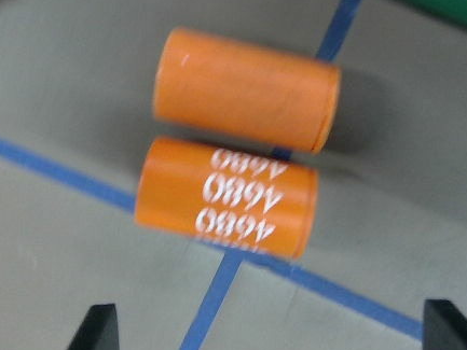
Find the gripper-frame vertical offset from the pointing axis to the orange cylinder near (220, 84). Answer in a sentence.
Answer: The up/down offset of the orange cylinder near (220, 84) from the tool axis, in the gripper's frame, is 72 millimeters up.
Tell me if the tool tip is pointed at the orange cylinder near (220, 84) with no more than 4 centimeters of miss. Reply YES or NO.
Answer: NO
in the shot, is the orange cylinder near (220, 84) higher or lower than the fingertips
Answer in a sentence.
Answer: The orange cylinder near (220, 84) is higher in the shot.
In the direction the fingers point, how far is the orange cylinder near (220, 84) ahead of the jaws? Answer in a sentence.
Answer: Depth-wise, along the approach, the orange cylinder near (220, 84) lies in front of the fingers by 74 millimeters.
